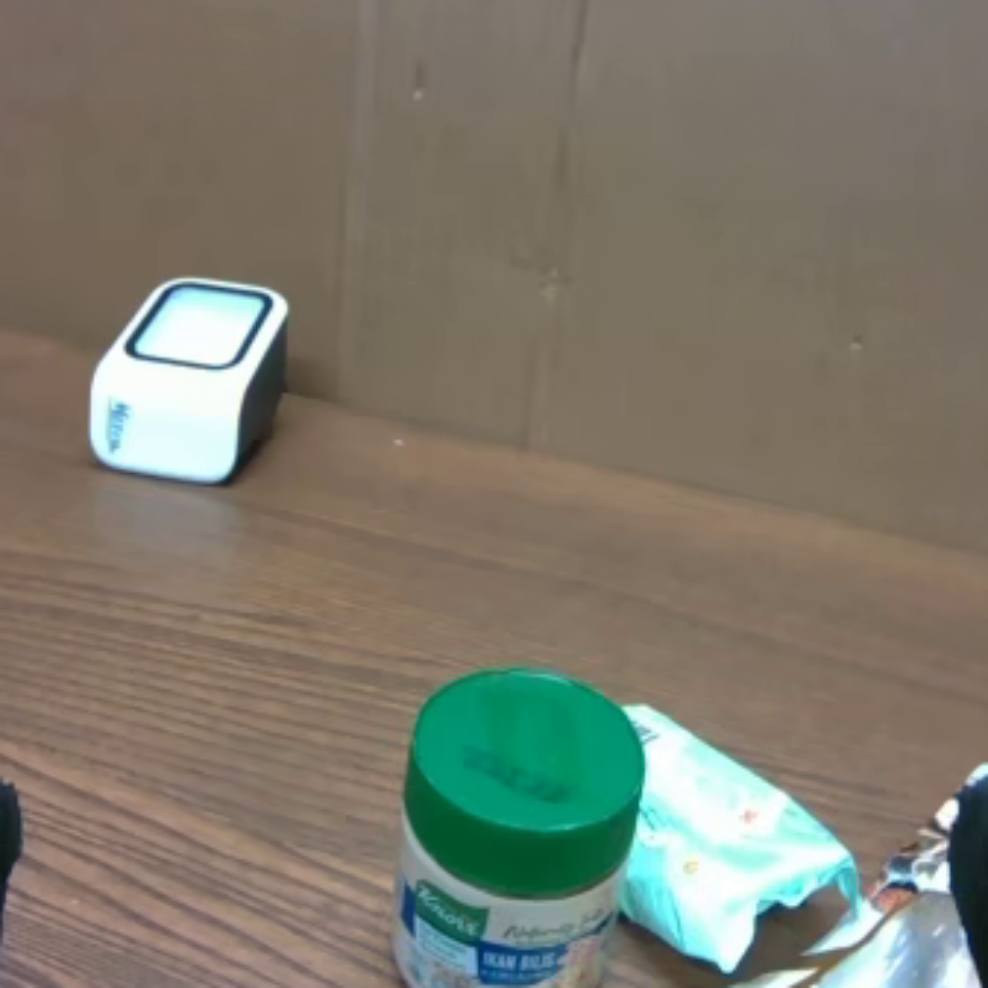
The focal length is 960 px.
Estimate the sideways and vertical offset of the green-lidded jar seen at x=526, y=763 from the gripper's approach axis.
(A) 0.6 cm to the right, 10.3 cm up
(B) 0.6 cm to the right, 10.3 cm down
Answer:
(B)
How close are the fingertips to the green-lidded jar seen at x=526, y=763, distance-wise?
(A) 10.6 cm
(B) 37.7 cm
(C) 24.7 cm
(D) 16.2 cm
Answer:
(D)
